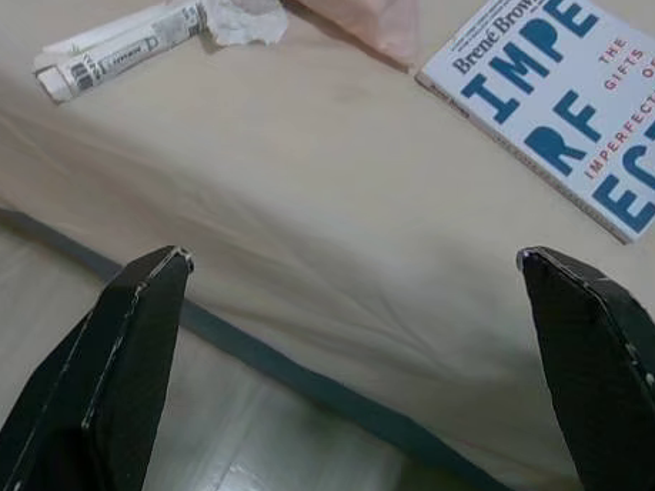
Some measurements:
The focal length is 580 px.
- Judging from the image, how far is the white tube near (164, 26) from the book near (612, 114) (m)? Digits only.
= 0.348
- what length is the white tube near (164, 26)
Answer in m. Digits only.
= 0.127
